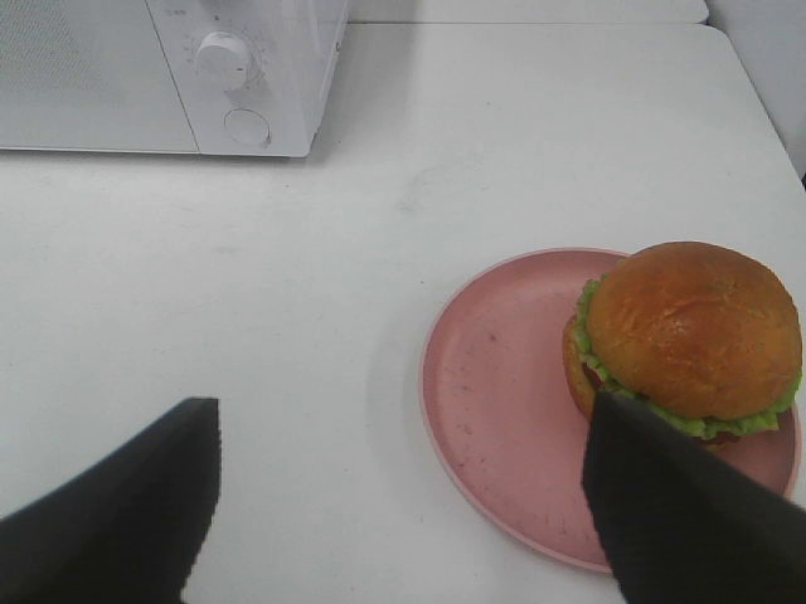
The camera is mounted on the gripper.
To point right at the microwave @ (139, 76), the image-frame shift for the gripper is up.
The distance separating the round button @ (247, 126) from the fingertips is 43.0 centimetres.
Seen from the wrist camera, the burger is offset from the fingertips by 14.1 centimetres right.
In this image, the microwave sits on the gripper's left.
The separation between the fingertips and the pink plate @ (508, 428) measures 26.9 centimetres.
